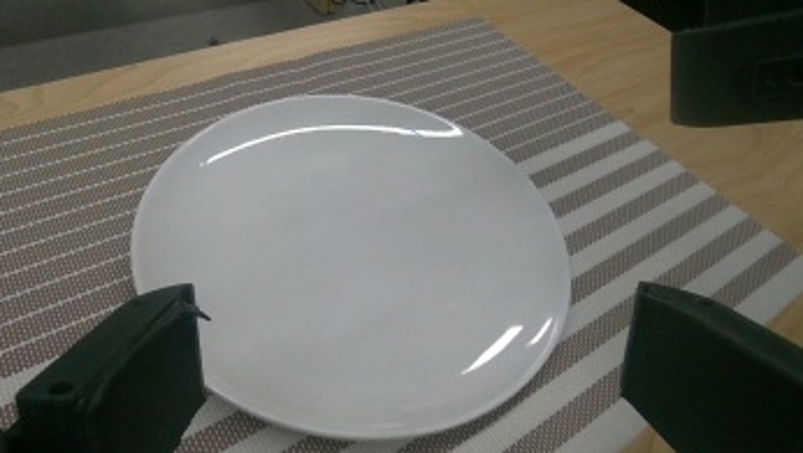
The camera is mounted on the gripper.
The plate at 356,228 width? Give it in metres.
0.193 m
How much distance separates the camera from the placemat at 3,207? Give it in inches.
9.4 in
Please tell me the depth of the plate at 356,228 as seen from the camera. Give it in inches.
10.0 in
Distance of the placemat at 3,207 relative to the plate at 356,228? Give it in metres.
0.170 m
